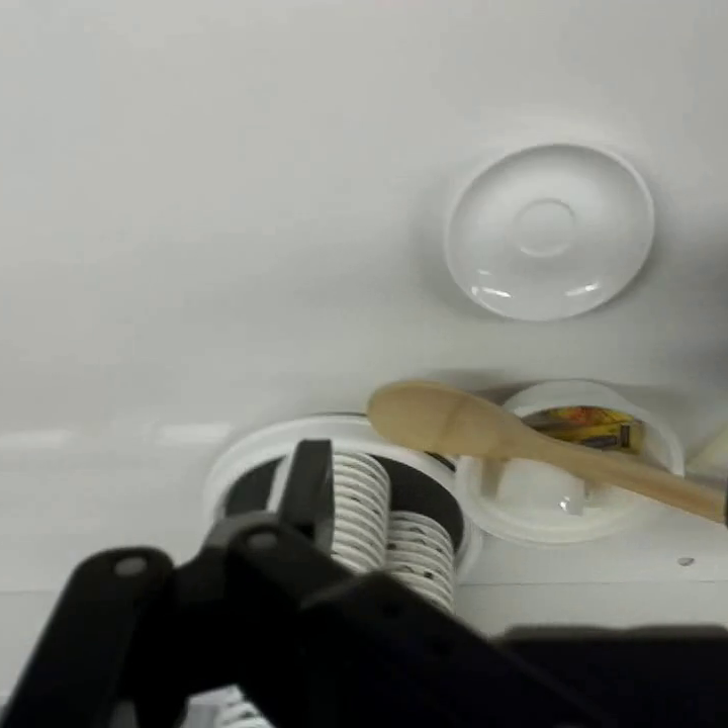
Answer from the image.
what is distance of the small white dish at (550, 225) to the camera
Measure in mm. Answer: around 438 millimetres
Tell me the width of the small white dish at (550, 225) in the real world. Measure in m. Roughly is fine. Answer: around 0.12 metres
